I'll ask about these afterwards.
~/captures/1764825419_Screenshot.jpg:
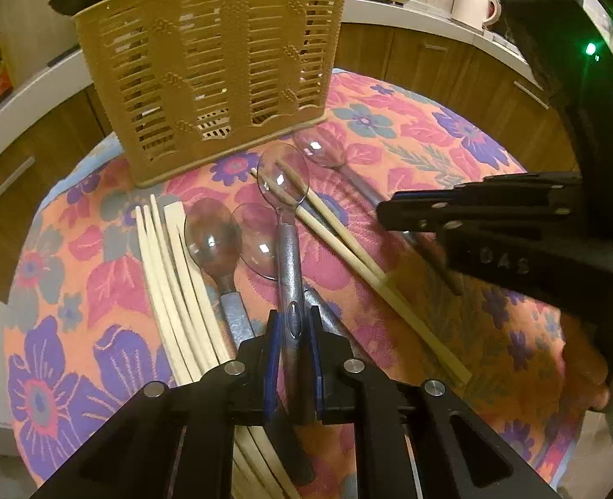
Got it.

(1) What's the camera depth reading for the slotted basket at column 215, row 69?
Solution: 13.1 cm
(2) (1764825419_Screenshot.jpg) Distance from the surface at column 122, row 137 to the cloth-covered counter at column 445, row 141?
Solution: 30.0 cm
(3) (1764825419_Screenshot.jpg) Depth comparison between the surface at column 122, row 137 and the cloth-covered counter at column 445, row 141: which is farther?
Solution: the cloth-covered counter at column 445, row 141
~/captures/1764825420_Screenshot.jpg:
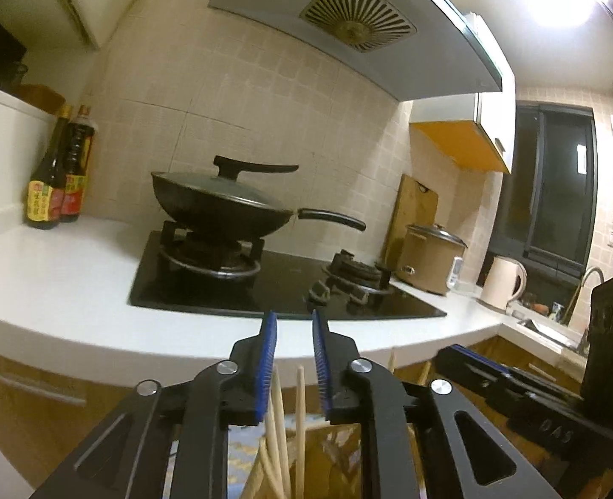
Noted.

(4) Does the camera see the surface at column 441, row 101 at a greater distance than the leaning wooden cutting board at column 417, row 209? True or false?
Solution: false
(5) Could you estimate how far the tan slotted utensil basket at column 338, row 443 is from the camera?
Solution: 14.6 cm
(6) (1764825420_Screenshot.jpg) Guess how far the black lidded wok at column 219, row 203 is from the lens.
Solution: 39.4 cm
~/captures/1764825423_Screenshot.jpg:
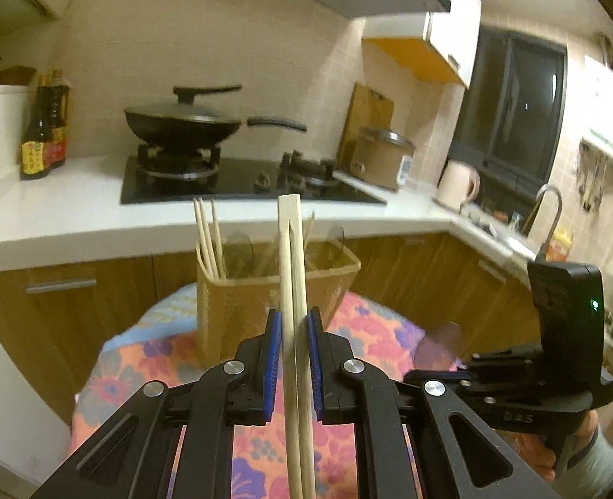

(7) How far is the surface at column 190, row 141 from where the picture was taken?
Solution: 51.8 cm
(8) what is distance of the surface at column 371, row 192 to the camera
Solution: 92.2 cm
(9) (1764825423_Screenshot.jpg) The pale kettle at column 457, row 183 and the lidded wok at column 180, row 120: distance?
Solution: 117.8 cm
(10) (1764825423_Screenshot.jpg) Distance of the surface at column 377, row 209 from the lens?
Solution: 71.8 cm
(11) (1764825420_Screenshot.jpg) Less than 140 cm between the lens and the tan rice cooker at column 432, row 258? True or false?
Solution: true
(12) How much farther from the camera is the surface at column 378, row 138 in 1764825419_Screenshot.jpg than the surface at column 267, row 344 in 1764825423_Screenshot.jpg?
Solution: 13.0 cm
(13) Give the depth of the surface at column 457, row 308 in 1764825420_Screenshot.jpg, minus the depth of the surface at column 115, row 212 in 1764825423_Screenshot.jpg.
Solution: 43.8 cm
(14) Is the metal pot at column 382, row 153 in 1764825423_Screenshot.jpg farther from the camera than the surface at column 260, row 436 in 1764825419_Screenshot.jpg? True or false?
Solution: true
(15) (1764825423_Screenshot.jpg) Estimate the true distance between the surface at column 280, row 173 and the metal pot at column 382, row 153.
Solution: 47.6 cm
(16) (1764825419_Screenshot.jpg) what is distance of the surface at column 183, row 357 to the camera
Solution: 11.5 cm
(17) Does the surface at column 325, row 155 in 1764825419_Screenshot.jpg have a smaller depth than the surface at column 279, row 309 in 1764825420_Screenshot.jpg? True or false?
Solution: true
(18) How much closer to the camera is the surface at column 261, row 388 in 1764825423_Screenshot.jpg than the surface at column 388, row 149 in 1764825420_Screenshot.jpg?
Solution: 96.3 cm
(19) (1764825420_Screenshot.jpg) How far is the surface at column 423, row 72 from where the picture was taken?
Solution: 71.4 cm
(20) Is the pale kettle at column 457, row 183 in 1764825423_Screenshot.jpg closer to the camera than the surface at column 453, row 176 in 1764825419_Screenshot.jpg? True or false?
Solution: false
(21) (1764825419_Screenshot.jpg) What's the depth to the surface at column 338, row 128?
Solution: 22.5 cm
